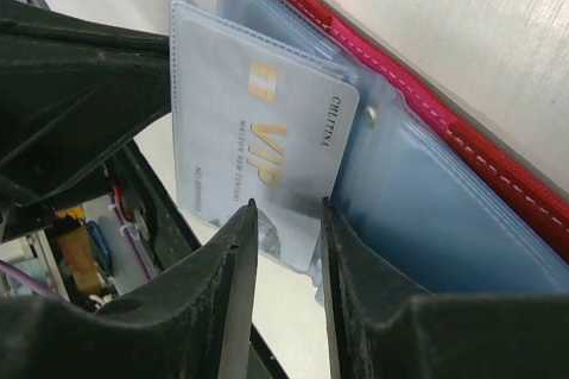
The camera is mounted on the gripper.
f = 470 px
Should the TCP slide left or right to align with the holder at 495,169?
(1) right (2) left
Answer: (1)
